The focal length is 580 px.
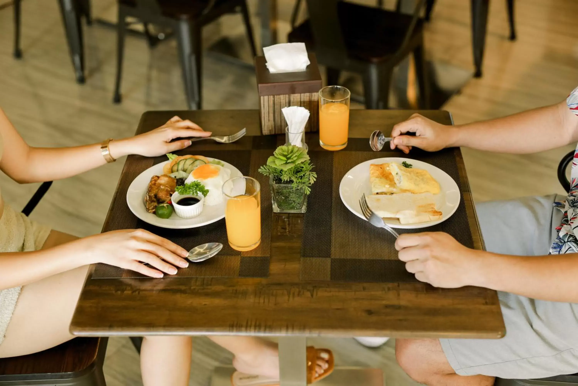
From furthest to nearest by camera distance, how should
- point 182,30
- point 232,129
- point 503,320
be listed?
point 182,30 → point 232,129 → point 503,320

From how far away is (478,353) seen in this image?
134 centimetres

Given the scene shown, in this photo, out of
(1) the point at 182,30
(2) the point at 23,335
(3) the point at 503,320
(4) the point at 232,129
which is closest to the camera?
(3) the point at 503,320

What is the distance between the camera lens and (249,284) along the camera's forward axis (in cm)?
116

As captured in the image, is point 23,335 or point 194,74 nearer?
point 23,335

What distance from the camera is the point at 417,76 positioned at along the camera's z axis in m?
2.98

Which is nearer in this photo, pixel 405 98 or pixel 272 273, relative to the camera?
pixel 272 273

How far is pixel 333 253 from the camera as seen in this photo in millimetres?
1218

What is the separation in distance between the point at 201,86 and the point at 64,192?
85 centimetres

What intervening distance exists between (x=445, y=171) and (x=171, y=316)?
76 cm

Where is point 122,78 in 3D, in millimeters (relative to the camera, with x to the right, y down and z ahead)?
(-1006, -689, 3523)

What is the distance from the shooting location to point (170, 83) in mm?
3482

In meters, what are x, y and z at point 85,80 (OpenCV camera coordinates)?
(-1.22, -0.68, 3.52)

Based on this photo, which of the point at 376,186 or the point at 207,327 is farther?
the point at 376,186

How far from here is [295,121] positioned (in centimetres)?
144

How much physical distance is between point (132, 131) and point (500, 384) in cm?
226

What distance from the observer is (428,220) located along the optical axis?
4.18 feet

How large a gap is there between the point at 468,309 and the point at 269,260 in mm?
401

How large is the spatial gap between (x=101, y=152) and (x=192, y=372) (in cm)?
83

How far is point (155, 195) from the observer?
136 centimetres

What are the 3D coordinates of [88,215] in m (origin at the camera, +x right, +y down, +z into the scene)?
(-0.89, 0.10, 2.59)

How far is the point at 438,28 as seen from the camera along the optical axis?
3.99m

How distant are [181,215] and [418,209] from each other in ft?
1.73
